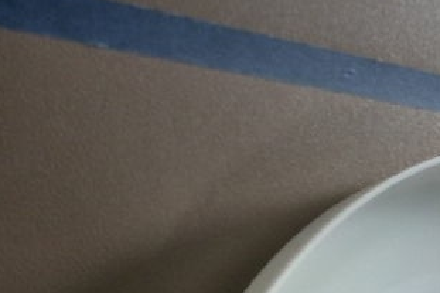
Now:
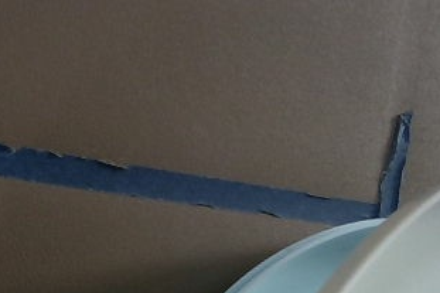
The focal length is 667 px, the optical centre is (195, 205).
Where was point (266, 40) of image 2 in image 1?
out of view
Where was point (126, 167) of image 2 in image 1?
out of view
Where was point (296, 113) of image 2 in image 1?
out of view
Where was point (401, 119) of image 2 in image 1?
out of view
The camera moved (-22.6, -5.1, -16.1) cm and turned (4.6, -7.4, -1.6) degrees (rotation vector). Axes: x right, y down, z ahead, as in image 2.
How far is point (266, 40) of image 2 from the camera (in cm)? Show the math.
In image 1: out of view, so can't triangulate
Estimated depth ≈ 22.7 cm
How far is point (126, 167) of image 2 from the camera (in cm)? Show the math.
In image 1: out of view, so can't triangulate
Estimated depth ≈ 21.1 cm
